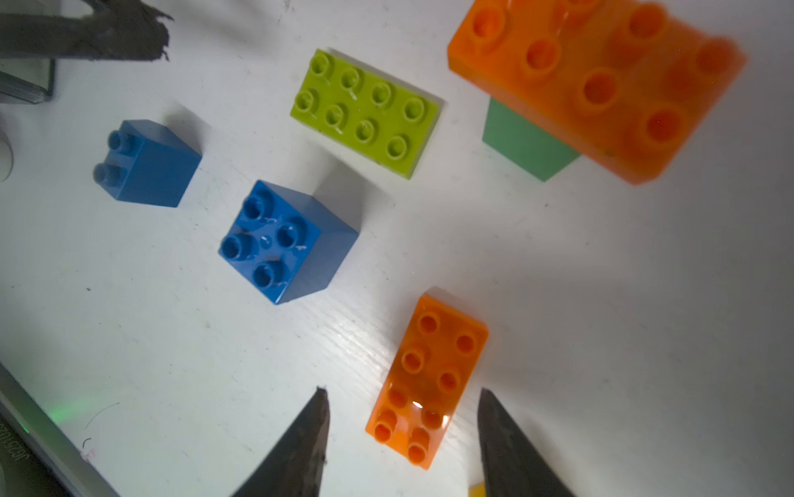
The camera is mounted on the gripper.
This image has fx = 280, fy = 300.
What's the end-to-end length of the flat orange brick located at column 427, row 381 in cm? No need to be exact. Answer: Measured end to end, the flat orange brick located at column 427, row 381 is approximately 6 cm.
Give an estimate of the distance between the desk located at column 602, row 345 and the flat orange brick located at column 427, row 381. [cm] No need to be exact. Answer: The estimated distance from the flat orange brick located at column 427, row 381 to the desk located at column 602, row 345 is 7 cm.
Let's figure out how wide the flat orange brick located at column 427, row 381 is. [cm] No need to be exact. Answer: The flat orange brick located at column 427, row 381 is roughly 3 cm across.
